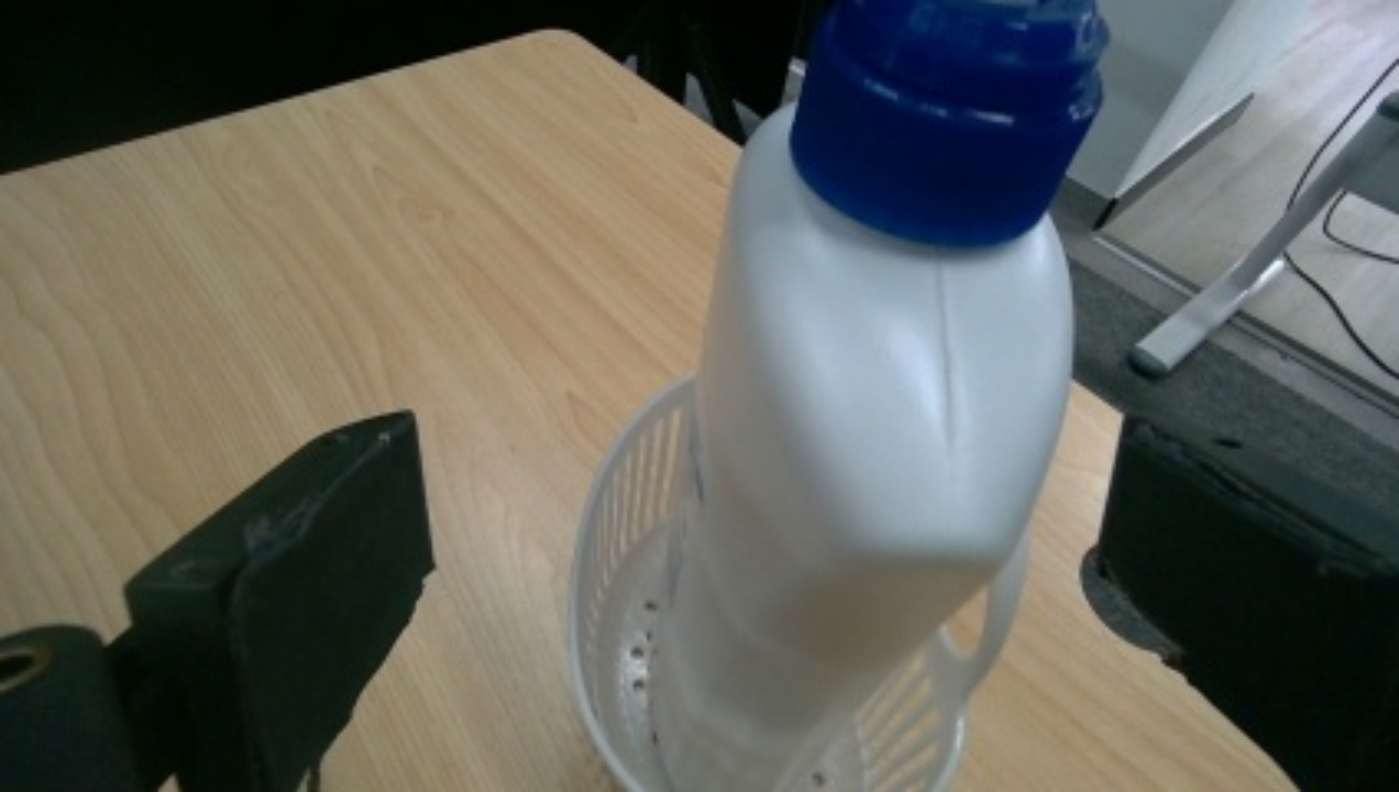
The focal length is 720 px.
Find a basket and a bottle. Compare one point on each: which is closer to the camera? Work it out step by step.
Basket: pixel (895, 750), depth ≈ 18.6 cm
Bottle: pixel (882, 381), depth ≈ 8.7 cm
Depths: 8.7 < 18.6
Closer to the camera: bottle
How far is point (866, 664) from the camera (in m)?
0.123
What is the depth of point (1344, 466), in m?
1.100
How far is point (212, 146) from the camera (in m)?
0.434
